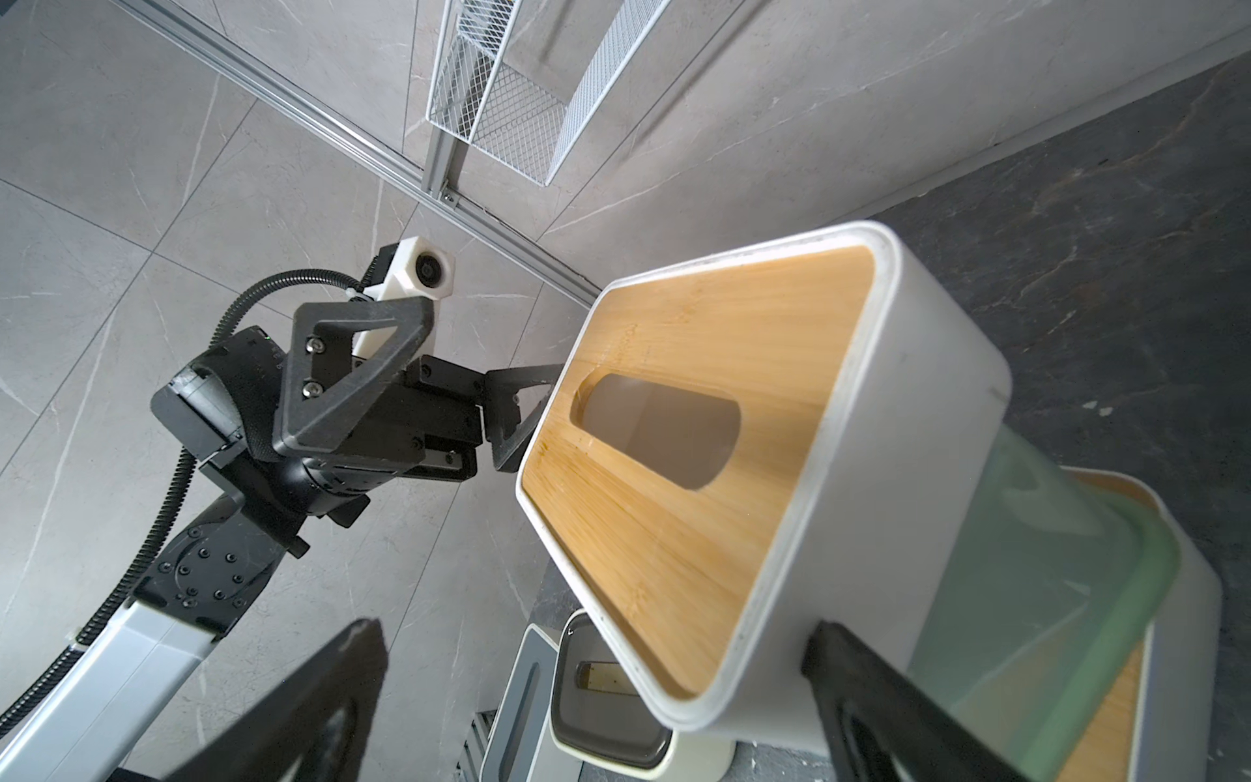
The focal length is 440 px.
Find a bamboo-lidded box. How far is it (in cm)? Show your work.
Position in the image: (749, 474)
Edge pixels: (655, 715), (846, 224)
Apparent size = sqrt((846 - 655)^2 + (715 - 224)^2) = 527 px
True size ≈ 11.9 cm
Depth = focal length * true size / apparent size = 440 * 11.9 / 527 = 9.9 cm
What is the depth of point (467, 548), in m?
0.75
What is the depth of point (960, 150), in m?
0.40
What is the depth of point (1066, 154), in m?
0.31
